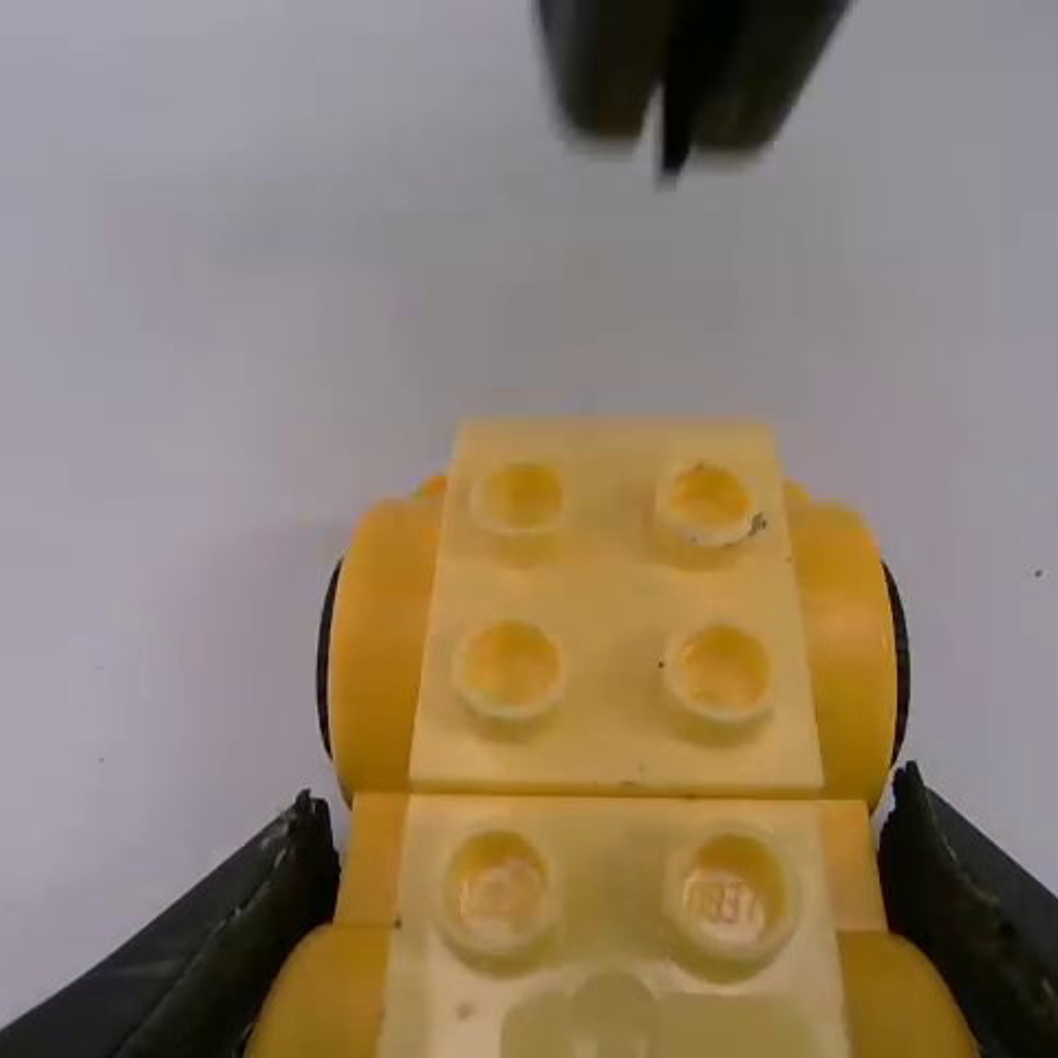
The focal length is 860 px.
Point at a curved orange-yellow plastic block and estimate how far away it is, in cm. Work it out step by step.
Pixel: (843, 596)
Opposite edges: (830, 504), (872, 808)
Apparent span = sqrt((872 - 830)^2 + (808 - 504)^2) = 307 px
True span: about 3.1 cm
Depth = focal length * true span / apparent span = 860 * 3.1 / 307 = 8.7 cm
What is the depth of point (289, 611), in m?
0.12
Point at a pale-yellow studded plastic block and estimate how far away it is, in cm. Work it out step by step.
Pixel: (613, 640)
Opposite edges: (430, 608), (799, 608)
Apparent span = 799 - 430 = 369 px
True span: about 3.2 cm
Depth = focal length * true span / apparent span = 860 * 3.2 / 369 = 7.5 cm
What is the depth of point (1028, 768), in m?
0.11
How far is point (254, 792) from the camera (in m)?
0.11
